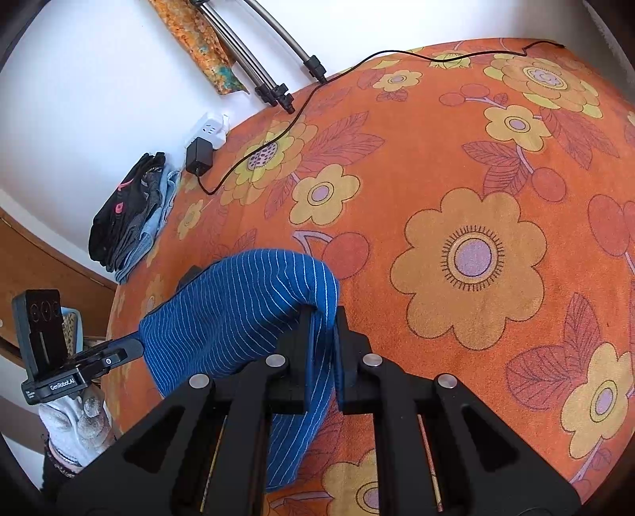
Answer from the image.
Question: how much deeper in the frame is the spot at pixel (x=242, y=119) than the spot at pixel (x=442, y=439)
A) 397mm
B) 625mm
Answer: A

Question: So which is further, the spot at pixel (x=153, y=149) or the spot at pixel (x=466, y=148)?
A) the spot at pixel (x=153, y=149)
B) the spot at pixel (x=466, y=148)
Answer: A

Question: For this image, determine the depth of the spot at pixel (x=493, y=378).
A) 540mm
B) 299mm
C) 166mm
D) 92mm
Answer: D

